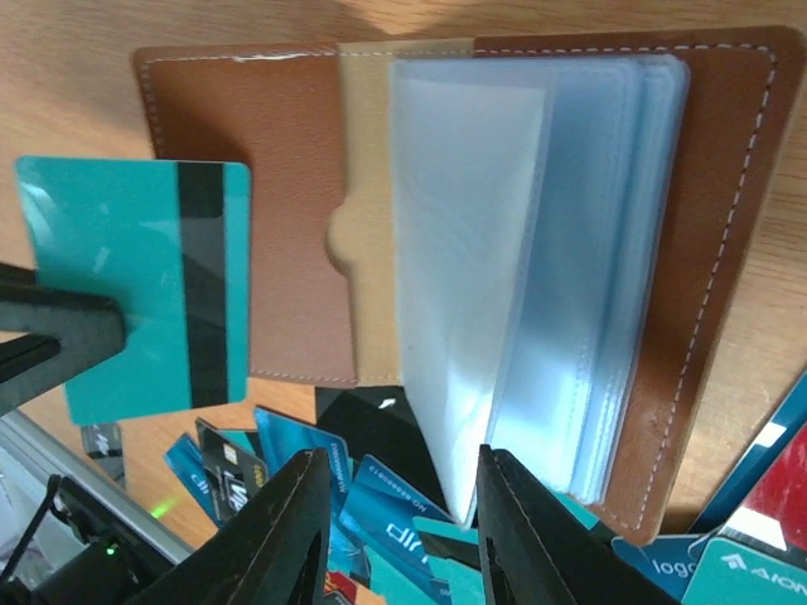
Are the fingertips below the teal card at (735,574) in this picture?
no
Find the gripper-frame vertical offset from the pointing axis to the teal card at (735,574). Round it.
down 4 cm
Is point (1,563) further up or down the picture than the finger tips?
down
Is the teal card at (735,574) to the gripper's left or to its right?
right
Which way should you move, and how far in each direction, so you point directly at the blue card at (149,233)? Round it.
left 7 cm; up 3 cm
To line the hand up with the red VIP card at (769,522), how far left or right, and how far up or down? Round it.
right 9 cm; down 3 cm
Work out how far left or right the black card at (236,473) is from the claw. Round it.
left 9 cm
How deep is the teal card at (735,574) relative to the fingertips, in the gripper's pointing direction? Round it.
1 cm
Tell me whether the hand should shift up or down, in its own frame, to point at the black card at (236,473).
down
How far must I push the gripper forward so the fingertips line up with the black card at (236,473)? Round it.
13 cm
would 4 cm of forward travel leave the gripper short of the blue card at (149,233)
yes
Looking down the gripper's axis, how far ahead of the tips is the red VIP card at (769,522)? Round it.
1 cm
